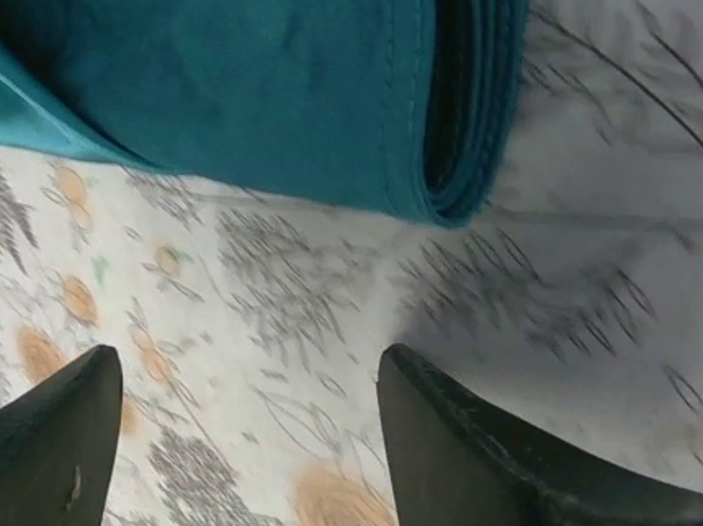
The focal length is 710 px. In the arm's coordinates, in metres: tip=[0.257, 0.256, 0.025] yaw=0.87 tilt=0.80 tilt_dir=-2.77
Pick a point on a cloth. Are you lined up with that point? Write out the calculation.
Cloth: at (162, 22)
Where the gripper would land if lowered vertically: (314, 317)
Offset right in the image ≈ -0.035 m
Offset up in the image ≈ 0.063 m
Image right, in the arm's axes = (cos(yaw), sin(yaw)) = (cos(0.87), sin(0.87)) = (0.645, 0.764)
Image up, in the arm's axes = (-sin(yaw), cos(yaw)) = (-0.764, 0.645)
Move = offset right × image right + offset up × image up = -0.035 × (0.645, 0.764) + 0.063 × (-0.764, 0.645) = (-0.071, 0.014) m
Goal = tip + move = (0.257, 0.256) + (-0.071, 0.014) = (0.186, 0.270) m
Distance to move = √((-0.071)² + 0.014²) = 0.072 m
Lined up (within 0.02 m)? 0.072 ≥ 0.02, so no
